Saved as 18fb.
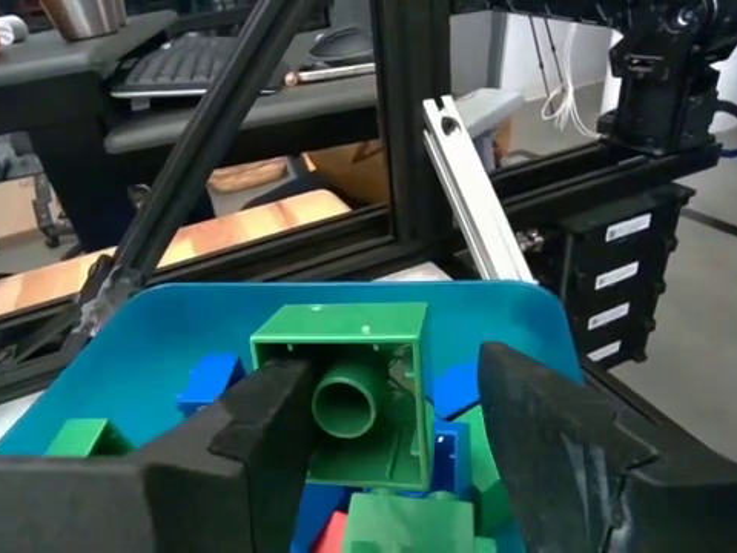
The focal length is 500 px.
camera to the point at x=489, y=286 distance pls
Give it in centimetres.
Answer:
20.3 cm
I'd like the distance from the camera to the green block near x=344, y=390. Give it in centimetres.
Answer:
10.4 cm
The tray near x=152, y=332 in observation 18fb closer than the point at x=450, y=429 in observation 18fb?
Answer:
No
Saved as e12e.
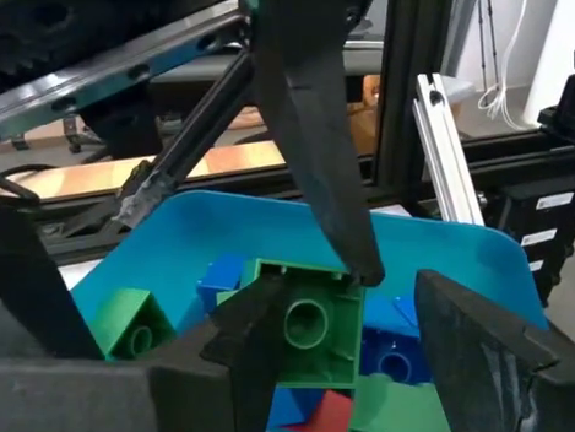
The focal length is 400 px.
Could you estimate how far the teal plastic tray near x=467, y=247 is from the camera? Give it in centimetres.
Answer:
19.8 cm
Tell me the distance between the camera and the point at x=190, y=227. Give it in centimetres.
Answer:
22.7 cm
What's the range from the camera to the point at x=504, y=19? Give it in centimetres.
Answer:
261.7 cm
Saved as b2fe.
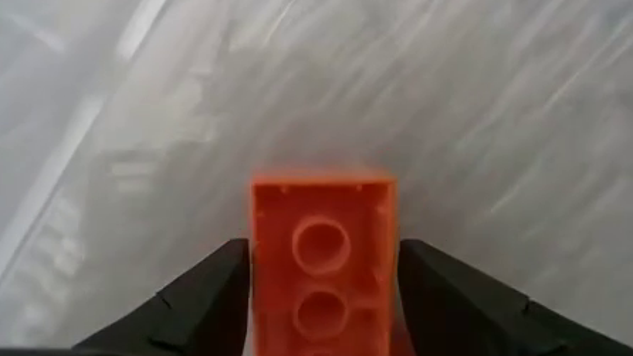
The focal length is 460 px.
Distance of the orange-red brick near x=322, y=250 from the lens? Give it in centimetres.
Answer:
10.1 cm
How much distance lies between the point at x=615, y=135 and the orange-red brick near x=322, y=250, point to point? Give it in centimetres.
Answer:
9.3 cm
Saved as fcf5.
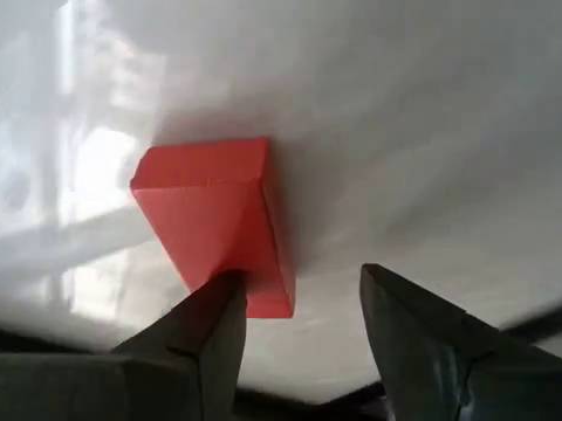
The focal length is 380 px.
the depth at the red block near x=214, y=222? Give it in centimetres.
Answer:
8.7 cm
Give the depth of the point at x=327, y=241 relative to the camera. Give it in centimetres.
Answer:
11.7 cm
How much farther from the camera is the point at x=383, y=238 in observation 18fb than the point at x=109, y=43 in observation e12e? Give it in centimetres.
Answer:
23.7 cm
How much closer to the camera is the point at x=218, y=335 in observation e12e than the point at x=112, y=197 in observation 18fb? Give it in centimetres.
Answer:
46.7 cm
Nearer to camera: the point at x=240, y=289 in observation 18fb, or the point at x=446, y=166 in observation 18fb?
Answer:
The point at x=240, y=289 in observation 18fb
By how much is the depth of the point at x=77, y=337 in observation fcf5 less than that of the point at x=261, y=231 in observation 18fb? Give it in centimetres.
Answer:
23.4 cm
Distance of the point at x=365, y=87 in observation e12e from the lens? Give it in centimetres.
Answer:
59.2 cm
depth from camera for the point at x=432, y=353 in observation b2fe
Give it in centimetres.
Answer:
8.8 cm
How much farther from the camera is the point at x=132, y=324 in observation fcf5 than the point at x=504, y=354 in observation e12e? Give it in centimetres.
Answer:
11.0 cm
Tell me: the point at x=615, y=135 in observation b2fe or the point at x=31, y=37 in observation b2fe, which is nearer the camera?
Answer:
The point at x=31, y=37 in observation b2fe
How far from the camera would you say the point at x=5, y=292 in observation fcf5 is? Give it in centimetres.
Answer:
16.2 cm
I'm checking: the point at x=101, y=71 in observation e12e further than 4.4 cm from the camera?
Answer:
Yes
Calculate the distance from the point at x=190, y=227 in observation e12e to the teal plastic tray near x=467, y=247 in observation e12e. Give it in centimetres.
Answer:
14.9 cm
